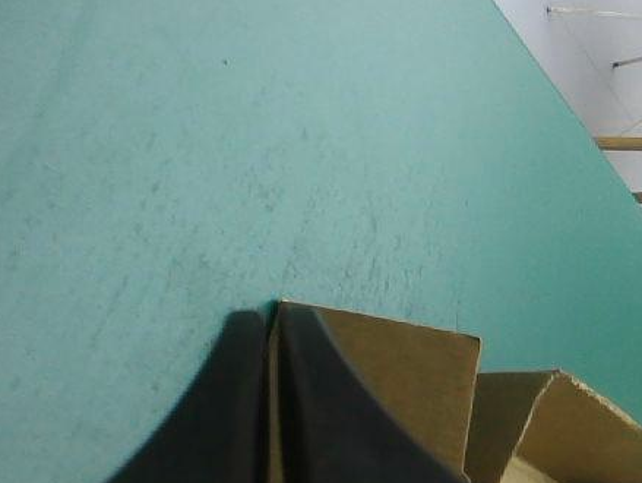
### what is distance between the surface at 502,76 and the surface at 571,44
Roughly 2000 millimeters

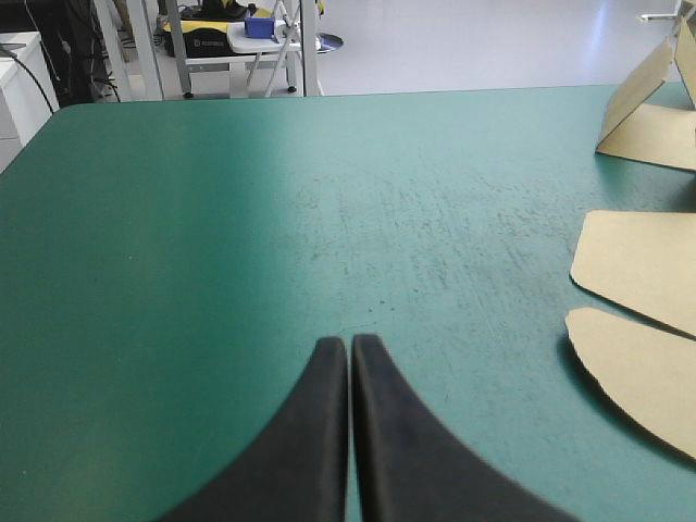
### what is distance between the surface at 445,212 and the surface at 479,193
Roughly 54 millimeters

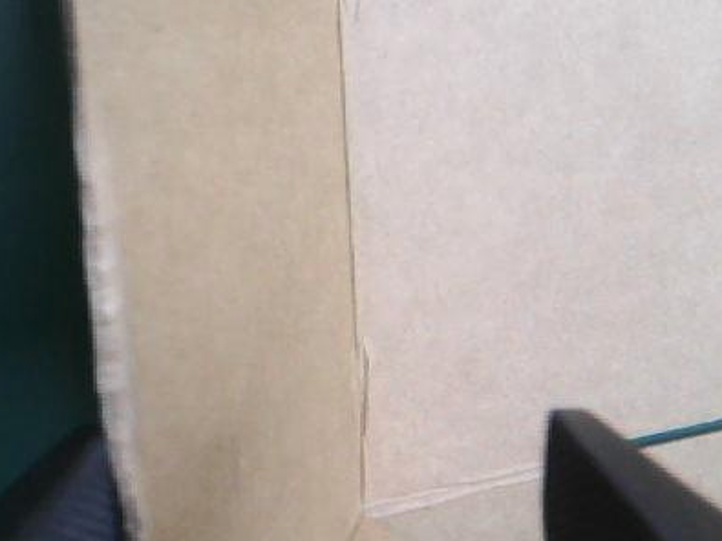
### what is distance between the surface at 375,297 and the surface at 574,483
Roughly 113 millimeters

